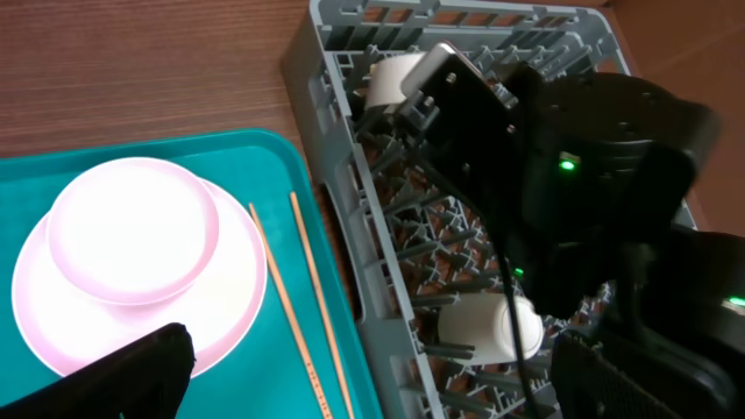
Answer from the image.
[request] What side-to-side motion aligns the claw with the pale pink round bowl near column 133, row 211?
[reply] Close to 8.5 inches to the left.
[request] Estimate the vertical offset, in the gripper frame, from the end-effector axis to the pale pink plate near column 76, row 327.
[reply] Move the gripper 5.8 inches down.
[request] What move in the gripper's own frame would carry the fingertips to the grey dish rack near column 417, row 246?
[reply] Move 1.9 inches to the right, 5.9 inches down and 11.5 inches forward.
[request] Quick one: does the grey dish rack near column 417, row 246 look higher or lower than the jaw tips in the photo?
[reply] The grey dish rack near column 417, row 246 is higher in the photo.
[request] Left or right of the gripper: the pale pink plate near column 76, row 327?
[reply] Left for the pale pink plate near column 76, row 327.
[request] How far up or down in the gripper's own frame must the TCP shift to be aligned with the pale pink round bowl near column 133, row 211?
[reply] Shift 3.0 inches down.
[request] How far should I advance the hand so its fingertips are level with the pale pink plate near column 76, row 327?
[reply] Approximately 6.3 inches.
